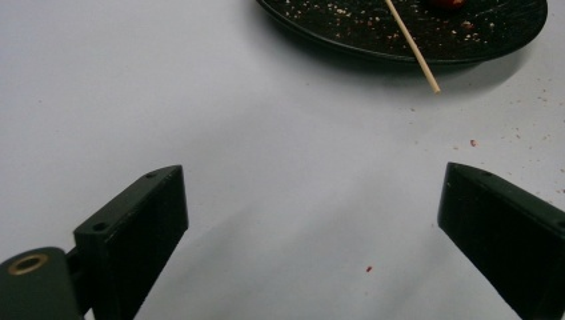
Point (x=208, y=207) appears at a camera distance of 12.4 centimeters.
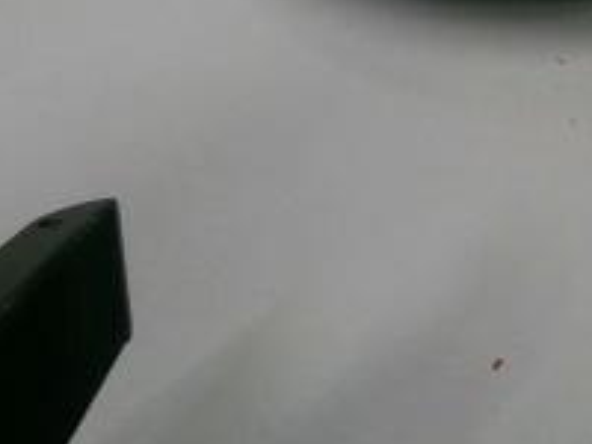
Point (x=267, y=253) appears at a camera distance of 14.1 centimeters.
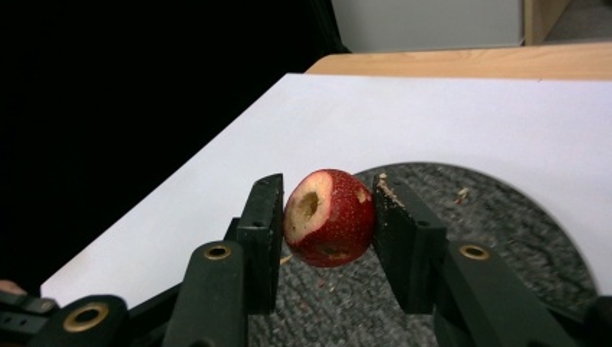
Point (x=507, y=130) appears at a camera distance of 27.0 centimeters.
